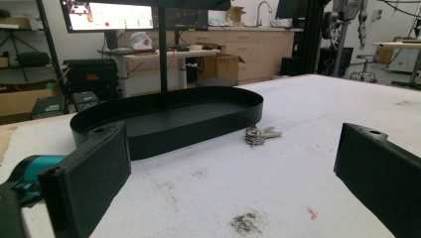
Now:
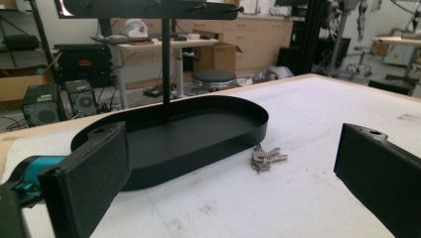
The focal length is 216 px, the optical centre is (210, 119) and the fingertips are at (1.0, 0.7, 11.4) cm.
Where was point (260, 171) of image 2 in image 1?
[253, 145]
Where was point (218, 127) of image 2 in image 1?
[215, 113]
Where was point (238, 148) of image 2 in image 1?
[233, 127]
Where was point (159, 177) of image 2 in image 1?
[154, 150]
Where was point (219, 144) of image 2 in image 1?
[213, 121]
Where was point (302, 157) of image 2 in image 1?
[296, 134]
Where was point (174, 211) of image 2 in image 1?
[166, 176]
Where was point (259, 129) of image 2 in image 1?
[253, 111]
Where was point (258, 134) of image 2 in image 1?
[252, 114]
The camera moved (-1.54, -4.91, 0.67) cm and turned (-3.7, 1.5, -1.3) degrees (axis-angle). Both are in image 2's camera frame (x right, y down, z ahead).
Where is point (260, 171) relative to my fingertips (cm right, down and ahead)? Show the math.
Match in image 1: (253, 145)
Lens distortion: small
Without the rotation = (253, 145) rotated by (3.7, -1.5, 1.3) degrees = (246, 132)
Disparity in y = 132 - 171 = -39 px
Pixels from centre = 132 - 119 = 13 px
Depth = (focal length · move down - pixels from centre · move ahead) / disparity = (216 · (-4.91) - 13 · 0.67) / (-39) = (-1060.56 - 8.71) / (-39) = -1069.27 / (-39) = 27.4 cm
Right of the camera = (x - centre x) · depth / focal length = (260 - 210) · 27.4 / 216 = 6.3 cm
Down from the camera = (y - centre y) · depth / focal length = (171 - 119) · 27.4 / 216 = 6.6 cm
Offset = (right, down, depth) - fingertips = (6.3, 6.6, 27.4) - (1.0, 0.7, 11.4) = (5.3, 5.9, 16.0) cm
Between the fingers? no
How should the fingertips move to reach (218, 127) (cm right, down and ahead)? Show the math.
Match in image 1: (215, 113)
Lens distortion: small
Without the rotation = (215, 113) rotated by (3.7, -1.5, 1.3) degrees = (210, 99)
Disparity in y = 99 - 127 = -28 px
Pixels from centre = 99 - 119 = -20 px
Depth = (focal length · move down - pixels from centre · move ahead) / disparity = (216 · (-4.91) - (-20) · 0.67) / (-28) = (-1060.56 - (-13.4)) / (-28) = -1047.16 / (-28) = 37.4 cm
Right of the camera = (x - centre x) · depth / focal length = (218 - 210) · 37.4 / 216 = 1.4 cm
Down from the camera = (y - centre y) · depth / focal length = (127 - 119) · 37.4 / 216 = 1.4 cm
Offset = (right, down, depth) - fingertips = (1.4, 1.4, 37.4) - (1.0, 0.7, 11.4) = (0.4, 0.7, 26.0) cm
Between the fingers? no
